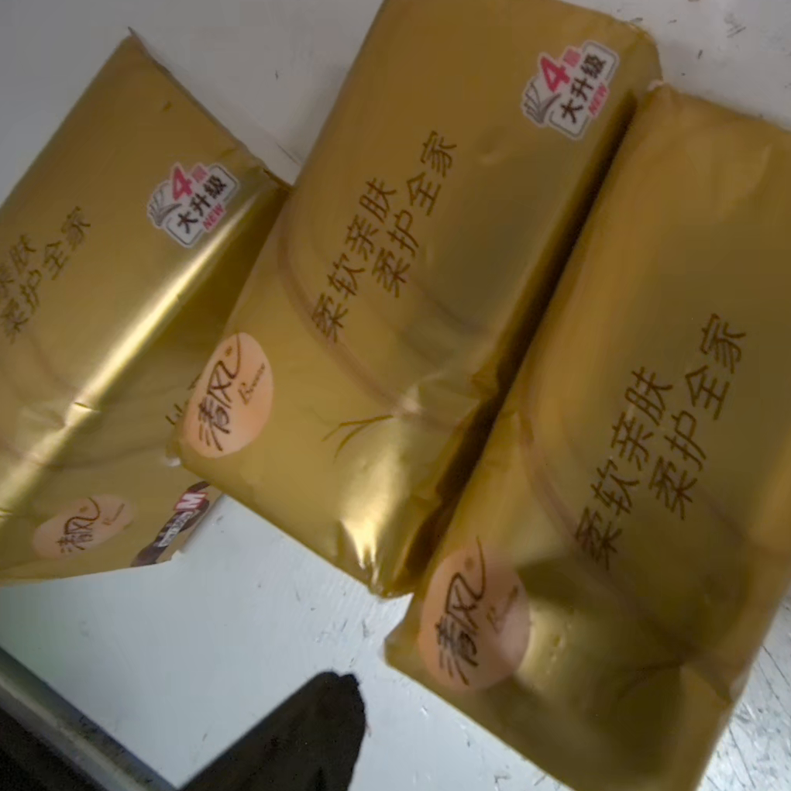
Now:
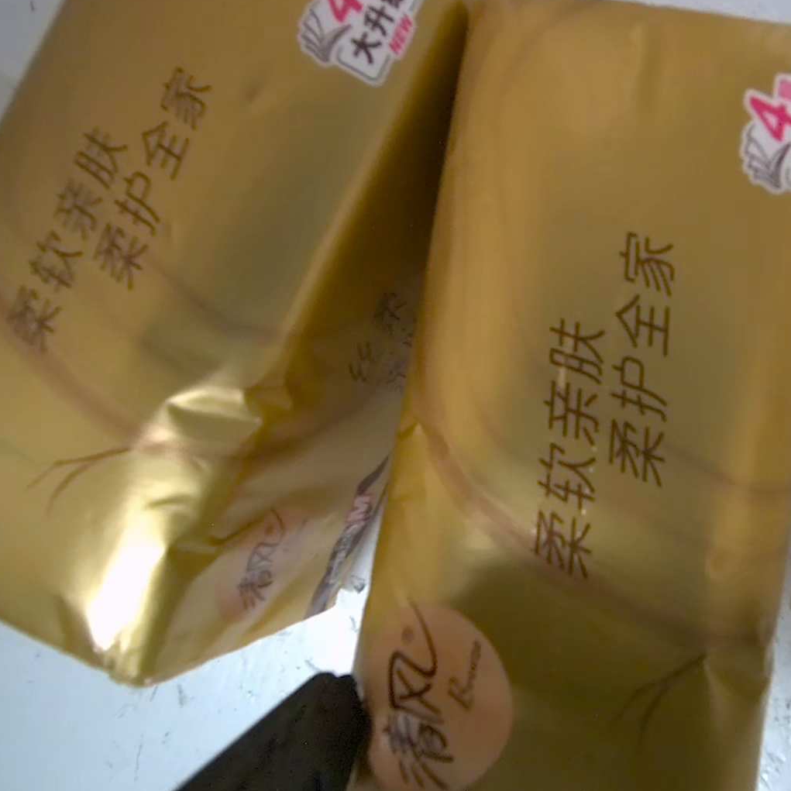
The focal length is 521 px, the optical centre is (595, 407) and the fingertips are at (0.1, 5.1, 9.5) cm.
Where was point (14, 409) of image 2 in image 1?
[314, 383]
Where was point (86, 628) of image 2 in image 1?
[354, 548]
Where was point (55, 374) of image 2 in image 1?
[343, 358]
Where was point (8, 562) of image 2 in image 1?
[304, 495]
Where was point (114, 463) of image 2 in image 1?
[380, 426]
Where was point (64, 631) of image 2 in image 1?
[338, 549]
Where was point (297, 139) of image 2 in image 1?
[516, 183]
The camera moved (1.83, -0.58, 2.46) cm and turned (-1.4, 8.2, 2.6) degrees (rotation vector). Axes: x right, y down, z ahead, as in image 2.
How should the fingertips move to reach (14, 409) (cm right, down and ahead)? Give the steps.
Match in image 1: (314, 383)
Lens distortion: small
Corrected for the turn = (314, 383) rotated by (1.4, -8.2, -2.6) degrees = (207, 383)
Parallax in x = 207 - 14 = 193 px
Pixels from centre = 207 - 595 = -388 px
Depth = (focal length * move right - pixels from centre * move ahead) / parallax = (521 * 1.83 - (-388) * 2.46) / 193 = (953.43 - (-954.48)) / 193 = 1907.91 / 193 = 9.9 cm
Right of the camera = (x - centre x) * depth / focal length = (14 - 595) * 9.9 / 521 = -11.0 cm
Down from the camera = (y - centre y) * depth / focal length = (409 - 407) * 9.9 / 521 = 0.0 cm
Offset = (right, down, depth) - fingertips = (-11.0, 0.0, 9.9) - (0.1, 5.1, 9.5) = (-11.1, -5.1, 0.4) cm
Would the fingertips close on that exact spot? no
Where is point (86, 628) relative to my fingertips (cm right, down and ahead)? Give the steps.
Match in image 1: (354, 548)
Lens distortion: small
Corrected for the turn = (354, 548) rotated by (1.4, -8.2, -2.6) degrees = (266, 559)
Parallax in x = 266 - 86 = 180 px
Pixels from centre = 266 - 595 = -329 px
Depth = (focal length * move right - pixels from centre * move ahead) / parallax = (521 * 1.83 - (-329) * 2.46) / 180 = (953.43 - (-809.34)) / 180 = 1762.77 / 180 = 9.8 cm
Right of the camera ≈ -9.6 cm
Down from the camera ≈ 3.9 cm
Offset = (right, down, depth) - fingertips = (-9.6, 3.9, 9.8) - (0.1, 5.1, 9.5) = (-9.7, -1.2, 0.3) cm
Would the fingertips close on that exact spot? no
